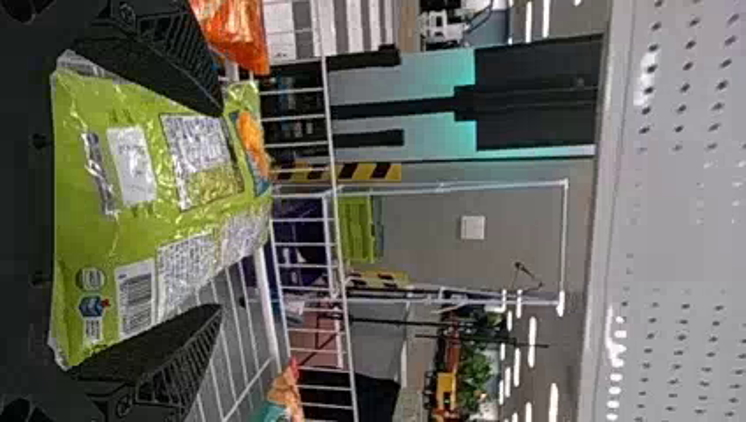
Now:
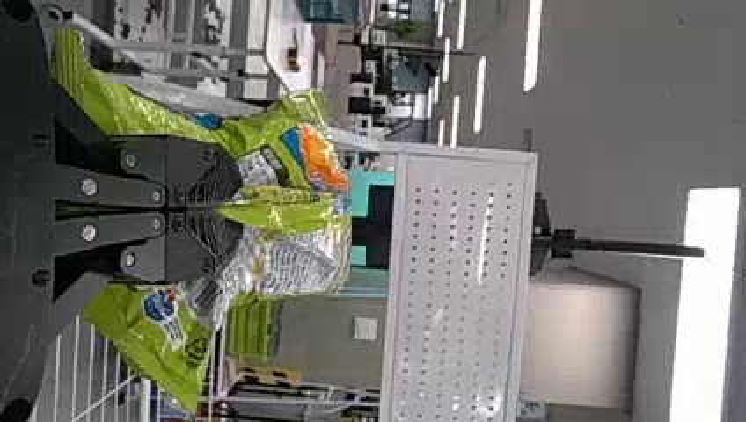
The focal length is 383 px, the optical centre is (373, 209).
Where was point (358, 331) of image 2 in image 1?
[465, 231]
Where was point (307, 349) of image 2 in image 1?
[412, 250]
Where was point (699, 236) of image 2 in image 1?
out of view
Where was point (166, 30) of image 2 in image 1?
out of view
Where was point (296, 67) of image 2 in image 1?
out of view
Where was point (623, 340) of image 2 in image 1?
out of view
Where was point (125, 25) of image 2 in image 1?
out of view
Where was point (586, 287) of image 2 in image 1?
out of view
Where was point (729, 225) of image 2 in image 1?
out of view
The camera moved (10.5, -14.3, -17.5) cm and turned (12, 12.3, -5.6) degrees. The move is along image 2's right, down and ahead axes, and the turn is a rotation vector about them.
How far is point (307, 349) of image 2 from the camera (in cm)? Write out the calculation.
Match in image 1: (412, 250)
Lens distortion: small
Corrected for the turn = (412, 250) rotated by (-12, -12.3, 5.6) degrees = (321, 334)
Parallax in y = 334 - 349 = -15 px
Pixels from centre = 334 - 209 = 125 px
Depth = (focal length · move down - pixels from centre · move ahead) / parallax = (383 · (-14.3) - 125 · (-17.5)) / (-15) = (-5476.9 - (-2187.5)) / (-15) = -3289.4 / (-15) = 219.3 cm
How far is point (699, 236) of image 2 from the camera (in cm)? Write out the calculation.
Match in image 1: out of view, so can't triangulate
Estimated depth ≈ 168.4 cm
